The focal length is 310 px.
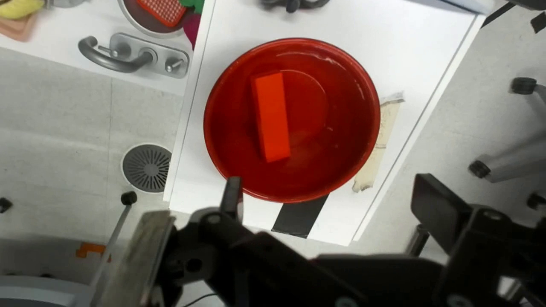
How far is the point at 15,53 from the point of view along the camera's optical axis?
106.5cm

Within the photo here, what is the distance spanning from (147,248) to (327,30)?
0.864 feet

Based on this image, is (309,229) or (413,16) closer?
(413,16)

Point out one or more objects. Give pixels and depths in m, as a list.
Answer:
- red bowl (341,170): 0.303 m
- white cabinet (410,47): 0.304 m
- block (273,117): 0.300 m

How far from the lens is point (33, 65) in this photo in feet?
3.557

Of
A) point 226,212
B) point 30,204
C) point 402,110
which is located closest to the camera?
point 226,212

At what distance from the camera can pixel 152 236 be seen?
0.102m

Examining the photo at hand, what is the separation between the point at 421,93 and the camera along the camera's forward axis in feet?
1.060

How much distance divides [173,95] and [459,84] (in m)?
1.091

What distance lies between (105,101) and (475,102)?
143.0cm

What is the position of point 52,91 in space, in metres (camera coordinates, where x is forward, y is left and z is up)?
(1.126, 0.789, 0.221)

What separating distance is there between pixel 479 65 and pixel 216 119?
1.265 m

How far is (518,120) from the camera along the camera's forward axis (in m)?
1.302

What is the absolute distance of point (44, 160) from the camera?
1.240 meters

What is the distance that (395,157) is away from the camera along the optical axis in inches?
13.91

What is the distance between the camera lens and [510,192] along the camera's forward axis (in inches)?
57.84

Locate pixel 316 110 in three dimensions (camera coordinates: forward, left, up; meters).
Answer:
(0.319, -0.045, 0.044)

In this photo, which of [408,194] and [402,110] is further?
[408,194]
